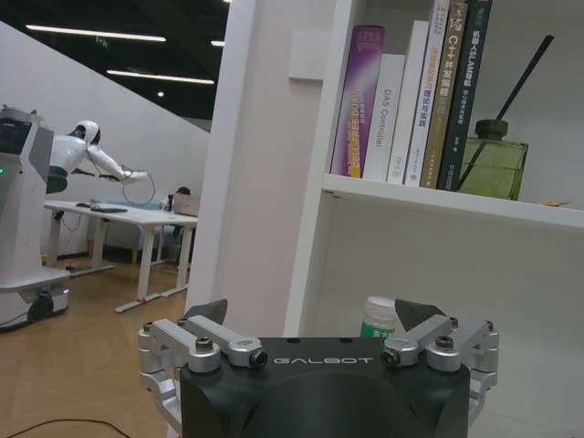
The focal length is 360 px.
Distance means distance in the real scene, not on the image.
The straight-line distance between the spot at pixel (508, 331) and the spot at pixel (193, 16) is 6.1m.
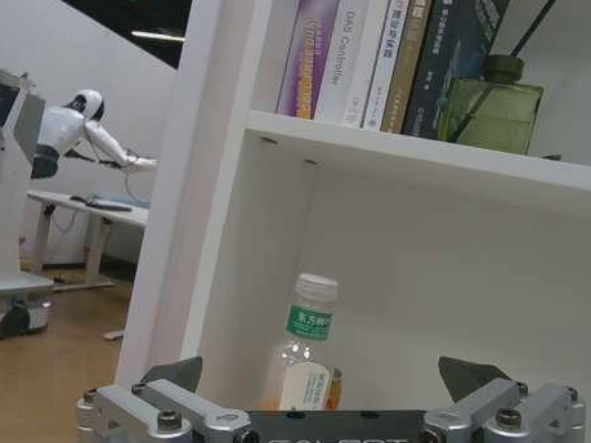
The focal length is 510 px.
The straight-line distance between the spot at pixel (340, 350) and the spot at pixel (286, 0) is 0.4m.
